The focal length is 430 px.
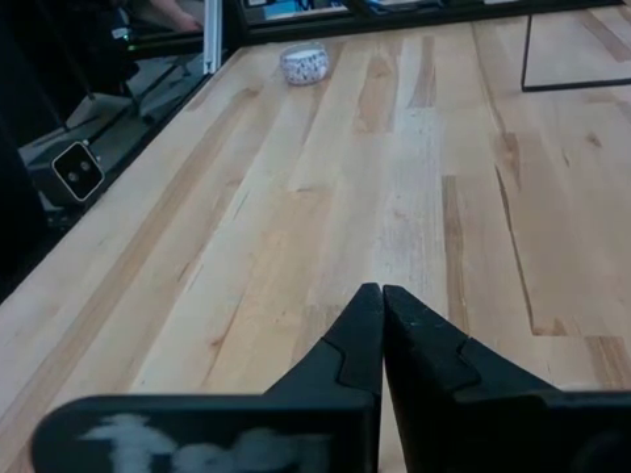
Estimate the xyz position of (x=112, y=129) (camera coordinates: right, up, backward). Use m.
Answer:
(-1.286, 0.682, -2.812)

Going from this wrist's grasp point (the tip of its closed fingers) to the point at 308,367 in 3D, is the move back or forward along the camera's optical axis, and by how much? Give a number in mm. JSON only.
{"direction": "back", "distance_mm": 42}

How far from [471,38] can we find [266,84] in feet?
0.945

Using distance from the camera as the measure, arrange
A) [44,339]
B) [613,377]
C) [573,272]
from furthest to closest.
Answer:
[44,339], [573,272], [613,377]

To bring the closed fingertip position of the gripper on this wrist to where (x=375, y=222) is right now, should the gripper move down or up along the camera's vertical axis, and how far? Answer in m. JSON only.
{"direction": "up", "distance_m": 0.028}

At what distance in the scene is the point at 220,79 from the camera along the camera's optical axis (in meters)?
0.626

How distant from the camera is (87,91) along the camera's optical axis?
329.3 centimetres

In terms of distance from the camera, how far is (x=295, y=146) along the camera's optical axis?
43.2cm

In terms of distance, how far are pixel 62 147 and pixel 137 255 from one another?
0.134 meters

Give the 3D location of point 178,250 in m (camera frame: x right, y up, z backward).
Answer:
(-0.105, -0.011, -0.340)

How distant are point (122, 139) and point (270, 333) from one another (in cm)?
271.4

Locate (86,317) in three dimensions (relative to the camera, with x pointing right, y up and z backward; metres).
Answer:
(-0.156, -0.055, -0.304)

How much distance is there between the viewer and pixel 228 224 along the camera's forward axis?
354 millimetres

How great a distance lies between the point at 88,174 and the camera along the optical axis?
0.413 m

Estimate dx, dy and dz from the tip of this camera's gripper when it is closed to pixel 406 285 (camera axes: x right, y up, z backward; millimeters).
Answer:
(39, -13, -158)

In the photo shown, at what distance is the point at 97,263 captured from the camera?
34.9cm

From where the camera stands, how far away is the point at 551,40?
1.703 feet

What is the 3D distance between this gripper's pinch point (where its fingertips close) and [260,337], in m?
0.165

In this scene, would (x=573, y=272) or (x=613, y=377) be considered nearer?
(x=613, y=377)

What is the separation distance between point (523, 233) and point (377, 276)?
104 millimetres

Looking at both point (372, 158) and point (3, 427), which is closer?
point (3, 427)

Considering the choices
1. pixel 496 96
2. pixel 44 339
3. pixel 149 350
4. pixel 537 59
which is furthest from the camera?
pixel 537 59

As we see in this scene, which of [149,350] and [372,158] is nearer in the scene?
[149,350]

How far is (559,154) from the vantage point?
33.7 centimetres

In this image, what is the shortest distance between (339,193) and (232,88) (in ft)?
1.038

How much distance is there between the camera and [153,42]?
775 mm

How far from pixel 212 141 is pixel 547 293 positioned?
0.368 meters
